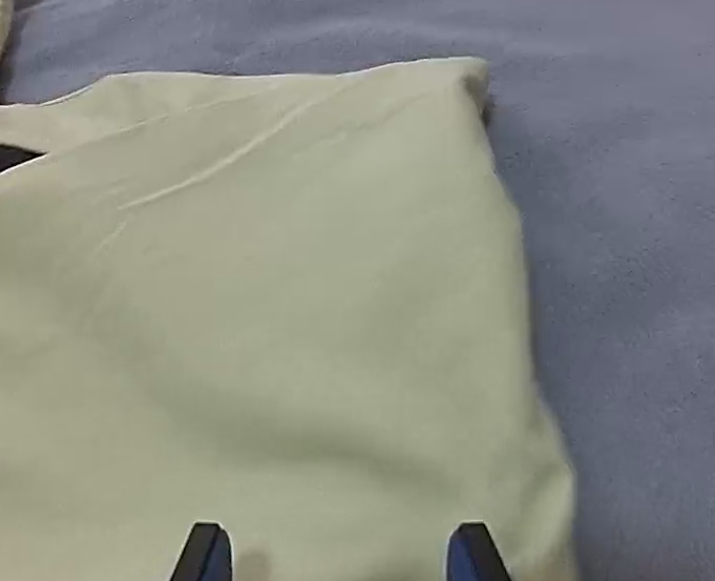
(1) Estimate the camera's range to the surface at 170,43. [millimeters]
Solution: 283 millimeters
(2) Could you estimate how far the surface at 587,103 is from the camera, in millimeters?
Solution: 211 millimeters
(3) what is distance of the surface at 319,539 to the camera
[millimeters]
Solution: 123 millimeters
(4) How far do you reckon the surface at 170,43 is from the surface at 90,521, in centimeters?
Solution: 22.9 centimeters
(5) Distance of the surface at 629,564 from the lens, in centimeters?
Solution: 12.0 centimeters
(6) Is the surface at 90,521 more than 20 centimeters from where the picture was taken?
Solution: no
